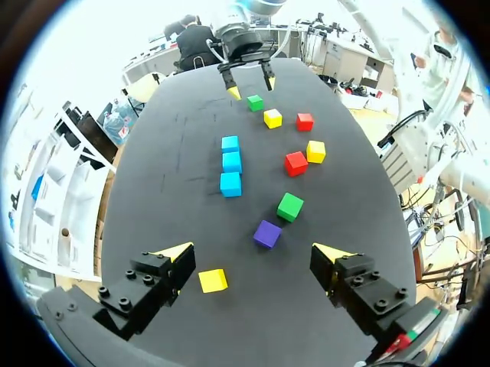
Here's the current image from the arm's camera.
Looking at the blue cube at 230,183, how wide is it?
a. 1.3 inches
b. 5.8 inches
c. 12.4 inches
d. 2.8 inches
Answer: a. 1.3 inches
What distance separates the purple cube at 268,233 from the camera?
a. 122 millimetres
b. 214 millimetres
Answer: b. 214 millimetres
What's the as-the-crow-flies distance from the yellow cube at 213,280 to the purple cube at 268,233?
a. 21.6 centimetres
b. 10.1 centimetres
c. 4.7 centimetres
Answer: b. 10.1 centimetres
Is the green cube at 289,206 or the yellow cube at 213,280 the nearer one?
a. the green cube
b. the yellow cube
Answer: b. the yellow cube
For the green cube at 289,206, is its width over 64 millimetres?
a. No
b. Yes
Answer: a. No
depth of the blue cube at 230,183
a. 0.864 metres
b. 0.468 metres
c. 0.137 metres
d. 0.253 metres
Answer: d. 0.253 metres
